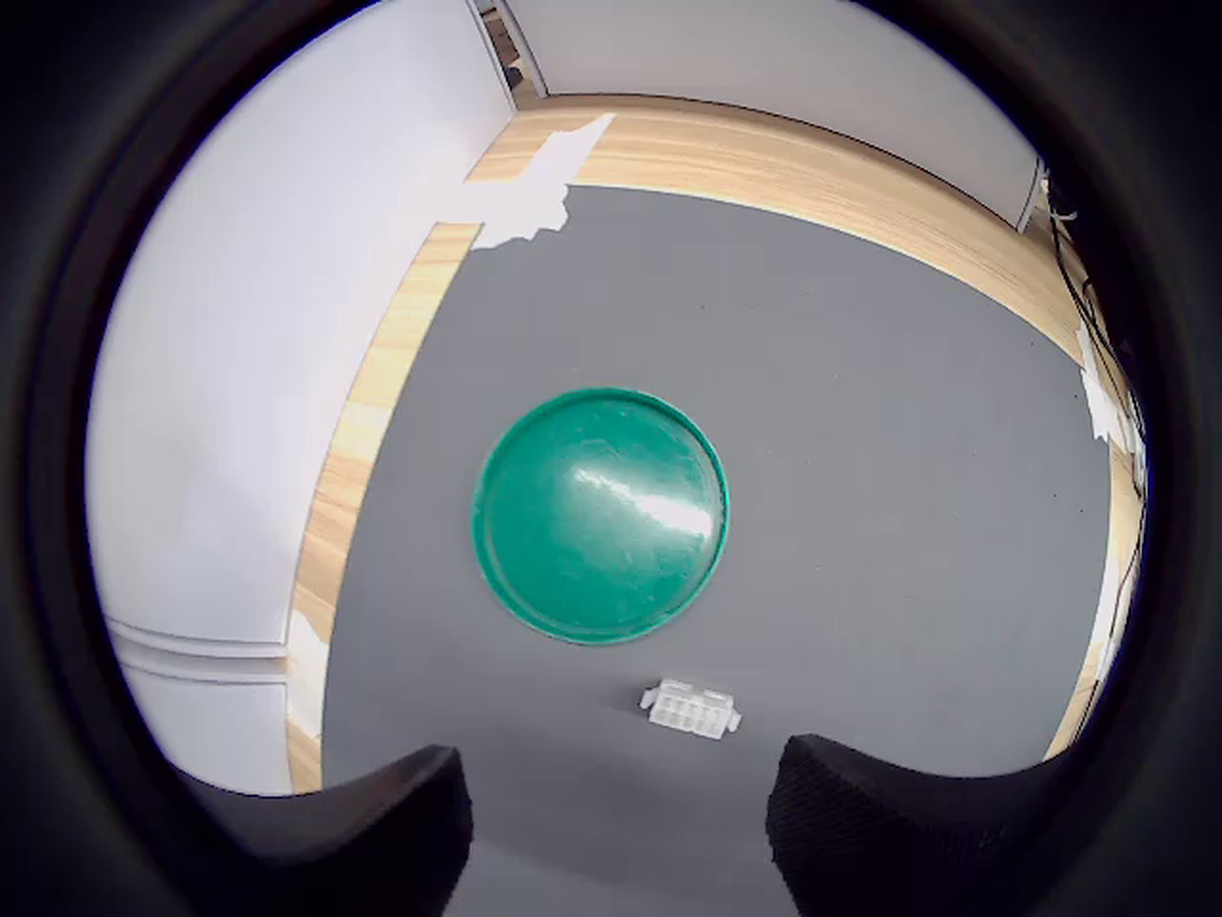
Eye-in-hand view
Can you work out the 3D position of the white terminal relative to the camera? Please use x right, y down, z forward and give the numbers in inches. Answer: 0.8, 2.7, 5.6
Measured from the camera, what are the coordinates of the green lid along x right, y down, z forward? Please use inches. Answer: -0.2, 0.5, 7.1
